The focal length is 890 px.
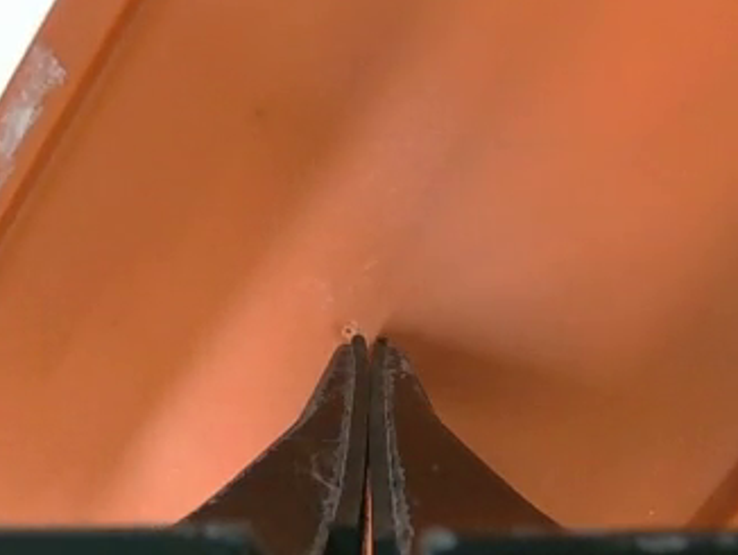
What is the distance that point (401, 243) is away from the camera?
0.154 meters

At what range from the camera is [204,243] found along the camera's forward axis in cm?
16.4

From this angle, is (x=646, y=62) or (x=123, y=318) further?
(x=123, y=318)

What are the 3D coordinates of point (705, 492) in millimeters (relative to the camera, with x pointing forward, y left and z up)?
(140, -53, -34)

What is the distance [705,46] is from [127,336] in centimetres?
11.4

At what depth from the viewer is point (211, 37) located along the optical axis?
0.524 ft

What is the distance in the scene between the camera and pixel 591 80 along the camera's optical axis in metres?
0.143

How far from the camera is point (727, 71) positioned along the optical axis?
0.447 feet

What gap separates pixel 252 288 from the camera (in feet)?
0.533

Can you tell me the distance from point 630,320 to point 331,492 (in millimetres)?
73

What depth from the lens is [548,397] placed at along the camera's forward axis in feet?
0.484

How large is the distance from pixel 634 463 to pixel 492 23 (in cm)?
7.6

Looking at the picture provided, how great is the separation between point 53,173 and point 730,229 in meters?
0.122

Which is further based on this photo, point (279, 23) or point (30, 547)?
point (279, 23)

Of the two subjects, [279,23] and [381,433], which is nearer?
[381,433]

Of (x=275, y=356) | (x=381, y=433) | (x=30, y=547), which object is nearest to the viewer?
(x=30, y=547)

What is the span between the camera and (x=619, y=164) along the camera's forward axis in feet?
0.467

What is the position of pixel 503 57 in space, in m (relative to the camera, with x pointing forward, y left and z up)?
(0.147, -0.023, 0.037)

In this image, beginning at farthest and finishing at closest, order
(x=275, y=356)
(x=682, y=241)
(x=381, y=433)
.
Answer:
(x=275, y=356)
(x=682, y=241)
(x=381, y=433)

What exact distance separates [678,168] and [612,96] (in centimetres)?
1.6

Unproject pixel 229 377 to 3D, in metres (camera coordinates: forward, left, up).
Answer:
(0.165, 0.026, -0.018)

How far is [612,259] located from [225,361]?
2.83 inches

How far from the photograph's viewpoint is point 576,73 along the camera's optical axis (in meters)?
0.144
